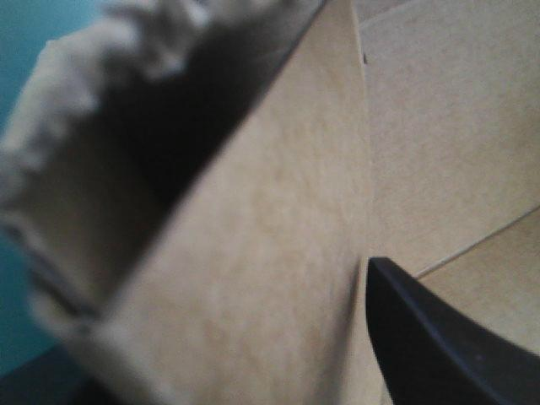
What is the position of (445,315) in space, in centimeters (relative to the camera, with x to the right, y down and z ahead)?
(3.6, 2.7, 8.4)

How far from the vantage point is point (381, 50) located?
0.728ft

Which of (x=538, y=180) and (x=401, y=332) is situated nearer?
(x=401, y=332)

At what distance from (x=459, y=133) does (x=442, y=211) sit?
1.78 inches

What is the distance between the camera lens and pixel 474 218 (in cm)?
24.7

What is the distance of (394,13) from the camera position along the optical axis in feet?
0.72

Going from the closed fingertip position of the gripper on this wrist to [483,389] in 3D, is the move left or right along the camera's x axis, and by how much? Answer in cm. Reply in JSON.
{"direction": "right", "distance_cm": 2.9}

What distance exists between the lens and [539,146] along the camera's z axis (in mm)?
247

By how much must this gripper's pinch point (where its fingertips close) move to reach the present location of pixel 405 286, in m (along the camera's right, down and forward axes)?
(0.030, -0.007, -0.024)

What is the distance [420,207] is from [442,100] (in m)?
0.06

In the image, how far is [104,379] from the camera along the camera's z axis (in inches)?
2.86

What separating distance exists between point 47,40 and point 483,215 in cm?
25.0

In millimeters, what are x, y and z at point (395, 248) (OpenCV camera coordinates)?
(73, 38, 238)

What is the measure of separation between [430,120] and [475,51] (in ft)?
0.15

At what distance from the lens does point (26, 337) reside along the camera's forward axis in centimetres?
20.8

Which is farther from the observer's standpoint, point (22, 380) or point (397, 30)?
point (397, 30)

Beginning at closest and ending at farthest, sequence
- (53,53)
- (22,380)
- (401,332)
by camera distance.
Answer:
1. (22,380)
2. (401,332)
3. (53,53)

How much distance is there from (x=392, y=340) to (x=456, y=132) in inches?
6.74

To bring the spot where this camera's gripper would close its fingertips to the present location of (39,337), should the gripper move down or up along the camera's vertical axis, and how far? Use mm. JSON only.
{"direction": "down", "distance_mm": 46}

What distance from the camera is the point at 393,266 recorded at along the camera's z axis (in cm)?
10.9

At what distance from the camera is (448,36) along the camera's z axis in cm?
22.9

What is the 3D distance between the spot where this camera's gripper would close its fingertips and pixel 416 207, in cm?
14.6

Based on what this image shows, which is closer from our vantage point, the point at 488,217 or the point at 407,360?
the point at 407,360

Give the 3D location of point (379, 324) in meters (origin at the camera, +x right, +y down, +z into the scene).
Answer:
(0.029, 0.037, 0.108)

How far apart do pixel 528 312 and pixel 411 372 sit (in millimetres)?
218

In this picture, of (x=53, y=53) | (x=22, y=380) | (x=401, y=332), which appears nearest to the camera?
(x=22, y=380)

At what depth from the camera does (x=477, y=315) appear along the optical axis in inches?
9.97
